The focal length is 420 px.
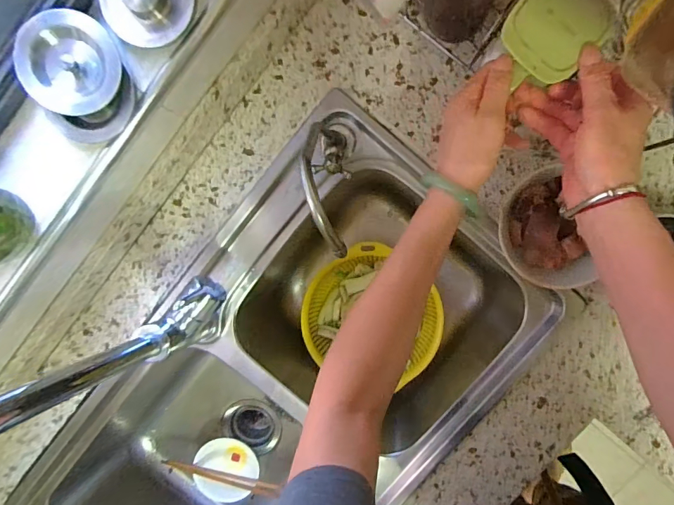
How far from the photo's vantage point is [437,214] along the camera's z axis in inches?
13.65

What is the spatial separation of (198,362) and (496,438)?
517 millimetres

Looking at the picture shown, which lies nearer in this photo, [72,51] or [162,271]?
[72,51]

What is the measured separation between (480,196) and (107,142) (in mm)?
397

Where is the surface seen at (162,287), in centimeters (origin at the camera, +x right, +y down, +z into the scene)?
(-21.7, 4.6, 55.4)

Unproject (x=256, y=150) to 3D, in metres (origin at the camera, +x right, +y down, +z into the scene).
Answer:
(-0.094, -0.121, 0.523)

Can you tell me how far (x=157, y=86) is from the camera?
1.420 feet

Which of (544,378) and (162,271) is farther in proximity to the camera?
(162,271)

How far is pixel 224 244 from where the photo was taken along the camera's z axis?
544 mm

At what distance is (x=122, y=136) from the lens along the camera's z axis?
441mm

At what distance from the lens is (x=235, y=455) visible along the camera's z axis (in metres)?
0.762

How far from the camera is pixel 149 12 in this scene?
40.5cm

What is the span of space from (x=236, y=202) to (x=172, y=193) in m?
0.077

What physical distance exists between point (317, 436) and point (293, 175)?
311mm

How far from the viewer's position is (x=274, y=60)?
0.511 metres

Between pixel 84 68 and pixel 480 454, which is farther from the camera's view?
pixel 480 454

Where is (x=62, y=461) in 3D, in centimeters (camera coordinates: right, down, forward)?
(-36.4, 28.2, 58.9)

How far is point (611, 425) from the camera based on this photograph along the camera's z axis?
1.586 ft

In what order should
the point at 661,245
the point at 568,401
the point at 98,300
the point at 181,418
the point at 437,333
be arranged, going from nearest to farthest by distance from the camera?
the point at 661,245
the point at 568,401
the point at 98,300
the point at 437,333
the point at 181,418

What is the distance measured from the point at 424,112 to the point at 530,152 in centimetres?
13.4

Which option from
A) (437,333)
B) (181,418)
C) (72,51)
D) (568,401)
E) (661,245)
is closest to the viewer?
(661,245)

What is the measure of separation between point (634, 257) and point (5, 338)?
2.064 feet

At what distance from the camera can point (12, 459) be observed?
59.4 centimetres
